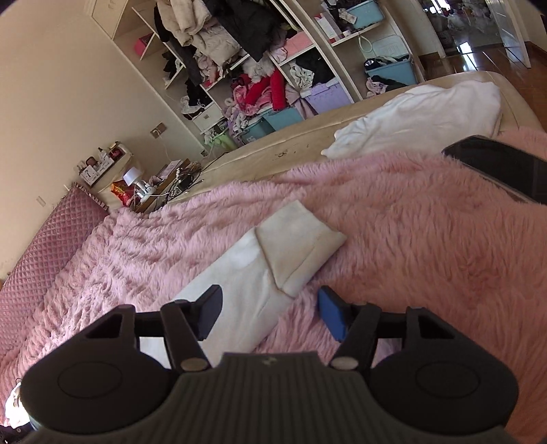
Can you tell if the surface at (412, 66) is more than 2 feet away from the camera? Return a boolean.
true
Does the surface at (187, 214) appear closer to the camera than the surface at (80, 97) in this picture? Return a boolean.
true
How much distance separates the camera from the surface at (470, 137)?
0.6 feet
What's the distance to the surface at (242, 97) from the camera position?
6.1 feet
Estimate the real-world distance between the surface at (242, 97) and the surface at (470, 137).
6.5 feet
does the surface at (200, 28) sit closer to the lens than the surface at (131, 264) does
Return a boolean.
false
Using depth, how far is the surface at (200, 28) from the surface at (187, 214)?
5.4 feet
